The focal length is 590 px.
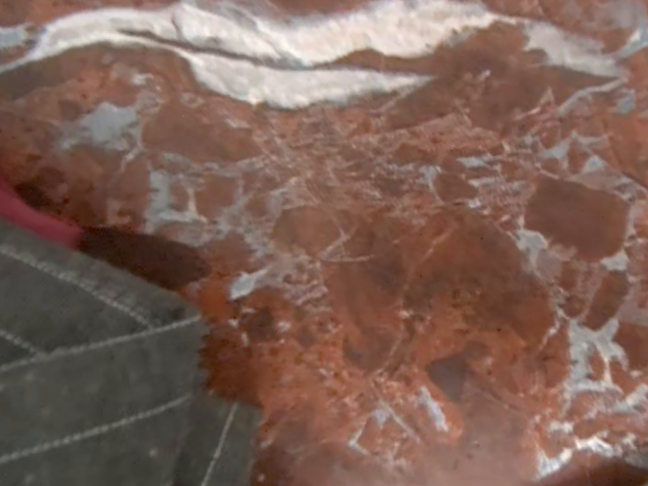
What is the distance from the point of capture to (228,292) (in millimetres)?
126

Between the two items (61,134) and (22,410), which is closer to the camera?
(22,410)

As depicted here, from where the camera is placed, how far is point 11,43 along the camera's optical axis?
0.433 feet

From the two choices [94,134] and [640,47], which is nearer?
[640,47]

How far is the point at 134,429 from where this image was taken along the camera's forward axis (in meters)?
0.096

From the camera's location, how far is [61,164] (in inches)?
5.18

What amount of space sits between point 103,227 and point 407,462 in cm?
7.4

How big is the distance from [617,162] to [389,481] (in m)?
0.076

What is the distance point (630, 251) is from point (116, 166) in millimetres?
103

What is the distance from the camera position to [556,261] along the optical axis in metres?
0.112

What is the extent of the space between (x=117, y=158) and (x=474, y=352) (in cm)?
7.9

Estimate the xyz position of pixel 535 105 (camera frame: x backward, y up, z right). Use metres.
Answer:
(-0.111, 0.025, 0.042)

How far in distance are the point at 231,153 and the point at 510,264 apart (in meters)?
0.059

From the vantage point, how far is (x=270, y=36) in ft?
0.398

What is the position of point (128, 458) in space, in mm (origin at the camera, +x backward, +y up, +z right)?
(-95, -29, -27)

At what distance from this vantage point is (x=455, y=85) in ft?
0.375

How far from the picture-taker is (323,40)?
11.9 cm

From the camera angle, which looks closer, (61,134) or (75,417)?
(75,417)

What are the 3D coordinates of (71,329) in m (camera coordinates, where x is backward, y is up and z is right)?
(-0.100, -0.012, -0.036)

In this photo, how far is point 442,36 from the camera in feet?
0.374

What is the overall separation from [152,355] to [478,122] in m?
0.069
